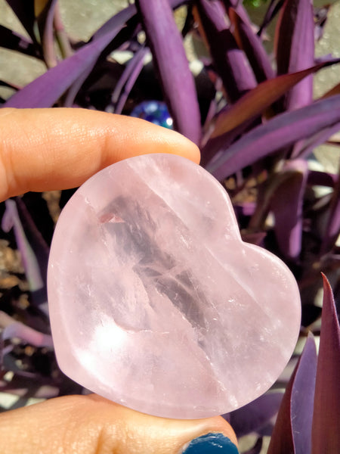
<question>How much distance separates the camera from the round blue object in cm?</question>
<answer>Depth: 23.9 cm.</answer>
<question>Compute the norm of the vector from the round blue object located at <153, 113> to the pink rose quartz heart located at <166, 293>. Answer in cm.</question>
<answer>Close to 10.8 cm.</answer>
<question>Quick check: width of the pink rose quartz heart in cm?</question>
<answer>Looks like 6.7 cm.</answer>
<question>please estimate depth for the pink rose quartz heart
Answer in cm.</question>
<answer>About 15.0 cm from the camera.</answer>
